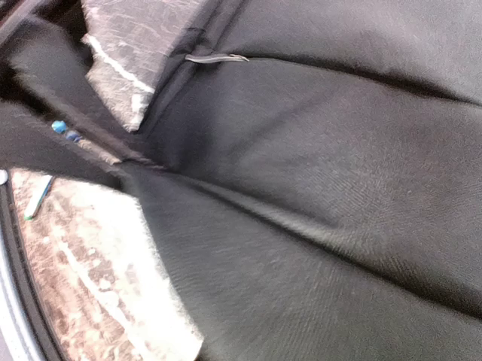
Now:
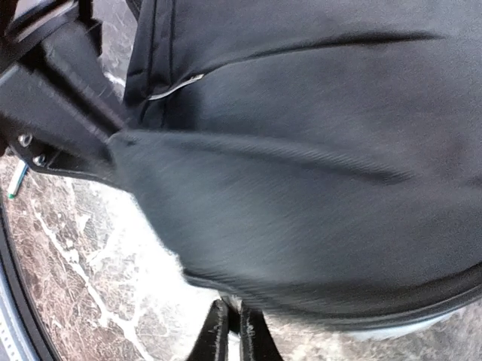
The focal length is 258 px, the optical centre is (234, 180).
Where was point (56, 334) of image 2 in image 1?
out of view
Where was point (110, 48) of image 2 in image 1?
[150, 56]
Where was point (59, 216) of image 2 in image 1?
[92, 252]
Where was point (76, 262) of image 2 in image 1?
[114, 305]
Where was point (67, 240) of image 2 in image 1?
[102, 280]
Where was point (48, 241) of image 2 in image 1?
[77, 277]
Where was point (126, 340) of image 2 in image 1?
out of view
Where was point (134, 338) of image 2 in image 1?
out of view
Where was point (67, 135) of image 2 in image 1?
moved
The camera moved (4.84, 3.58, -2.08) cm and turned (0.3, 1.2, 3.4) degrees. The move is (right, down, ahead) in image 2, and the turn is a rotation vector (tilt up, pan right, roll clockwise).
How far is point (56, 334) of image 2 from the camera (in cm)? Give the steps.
Same point in image 1: out of view, so can't triangulate
Depth ≈ 19.0 cm
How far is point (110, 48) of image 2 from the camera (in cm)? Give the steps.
Same point in image 1: (150, 56)
Lens distortion: too large to triangulate
Depth ≈ 25.0 cm
